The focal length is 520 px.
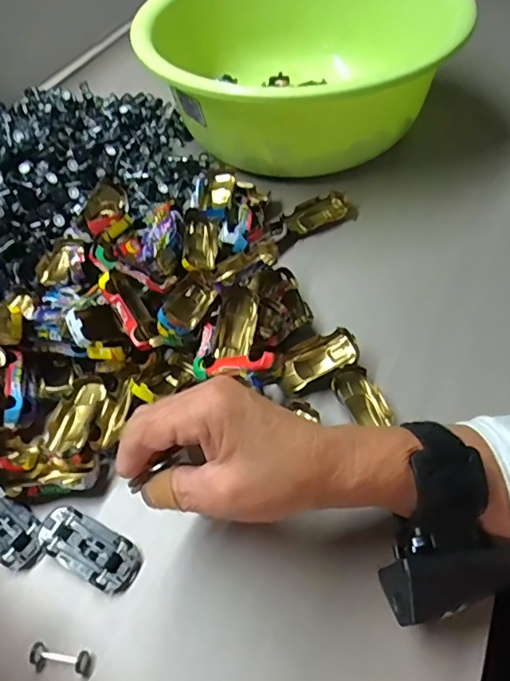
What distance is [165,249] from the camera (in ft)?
1.388

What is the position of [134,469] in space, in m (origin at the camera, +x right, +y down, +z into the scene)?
(-0.062, 0.066, 0.265)

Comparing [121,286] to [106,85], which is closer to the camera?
[121,286]

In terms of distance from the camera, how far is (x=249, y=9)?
2.287ft

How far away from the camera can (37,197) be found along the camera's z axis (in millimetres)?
474

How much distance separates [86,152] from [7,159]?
7.2 centimetres

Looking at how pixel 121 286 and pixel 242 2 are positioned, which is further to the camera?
pixel 242 2

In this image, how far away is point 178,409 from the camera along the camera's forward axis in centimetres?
25.1

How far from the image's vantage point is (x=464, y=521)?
0.869 feet

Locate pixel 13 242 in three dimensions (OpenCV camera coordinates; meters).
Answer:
(-0.205, -0.083, 0.439)

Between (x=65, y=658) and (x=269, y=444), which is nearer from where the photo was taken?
(x=269, y=444)

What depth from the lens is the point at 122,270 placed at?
39.5 centimetres

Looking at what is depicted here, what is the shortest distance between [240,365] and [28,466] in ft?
0.513

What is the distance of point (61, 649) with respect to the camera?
0.289 meters

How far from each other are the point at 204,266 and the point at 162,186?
0.395 feet

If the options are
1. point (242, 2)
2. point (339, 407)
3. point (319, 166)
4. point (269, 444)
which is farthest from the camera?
point (242, 2)

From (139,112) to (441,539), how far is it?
0.550 m

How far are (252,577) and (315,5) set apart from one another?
662 millimetres

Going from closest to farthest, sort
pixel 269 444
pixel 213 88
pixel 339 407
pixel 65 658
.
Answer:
pixel 269 444
pixel 65 658
pixel 339 407
pixel 213 88

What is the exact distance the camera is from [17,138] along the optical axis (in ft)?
1.611

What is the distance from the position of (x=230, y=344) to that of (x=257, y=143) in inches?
8.67

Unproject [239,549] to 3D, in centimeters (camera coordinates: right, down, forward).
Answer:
(-0.9, 12.8, 31.6)

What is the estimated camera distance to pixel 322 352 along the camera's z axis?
0.393 meters
